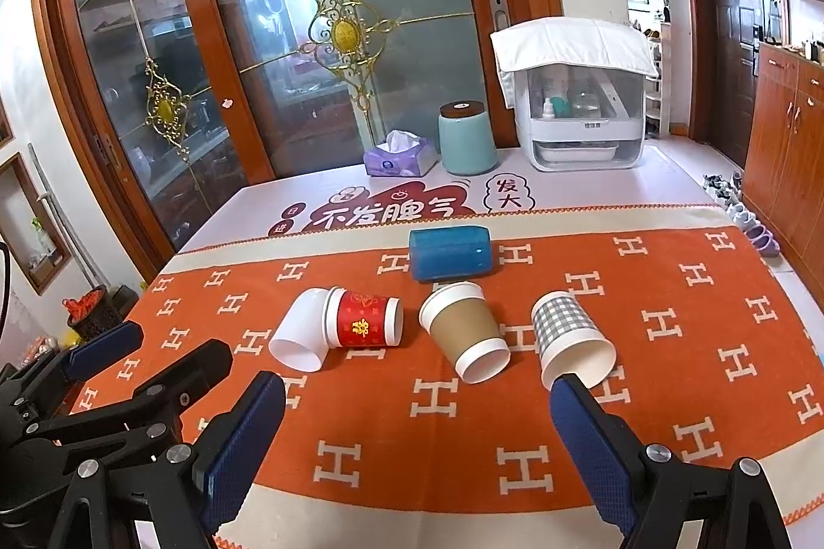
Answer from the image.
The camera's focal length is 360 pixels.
- Find the distance between the white cup at (298,342) and the camera.
1) 81 inches
2) 26 inches
3) 15 inches
4) 46 inches
- 3
- The length of the red cup at (354,318) is what?
1) 3 inches
2) 6 inches
- 1
- What's the distance from my viewpoint to the red cup at (354,318)?
1) 15 inches
2) 28 inches
3) 8 inches
- 1
- Does the red cup at (354,318) surpass 5 inches in width?
1) Yes
2) No
- 2
